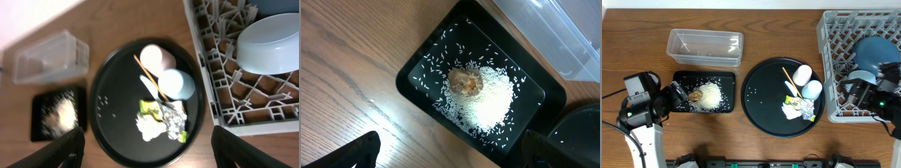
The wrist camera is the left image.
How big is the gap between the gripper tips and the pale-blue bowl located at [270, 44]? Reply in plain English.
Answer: From the end effector fingertips to the pale-blue bowl located at [270, 44] it is 0.251 meters.
